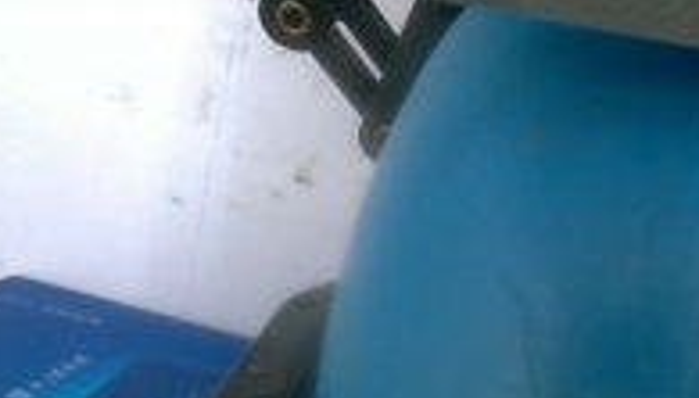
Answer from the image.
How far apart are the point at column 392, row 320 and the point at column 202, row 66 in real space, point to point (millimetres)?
Somewhere around 297 millimetres.
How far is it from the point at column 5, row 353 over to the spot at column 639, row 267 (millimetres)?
They're about 297 millimetres apart.
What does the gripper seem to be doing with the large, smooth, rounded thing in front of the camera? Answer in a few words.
holding or reaching for it
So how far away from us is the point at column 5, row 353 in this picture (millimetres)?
It's roughly 312 millimetres from the lens.
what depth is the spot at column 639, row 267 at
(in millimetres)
Roughly 60 millimetres from the viewpoint.
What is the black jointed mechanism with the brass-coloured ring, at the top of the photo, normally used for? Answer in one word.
gripping
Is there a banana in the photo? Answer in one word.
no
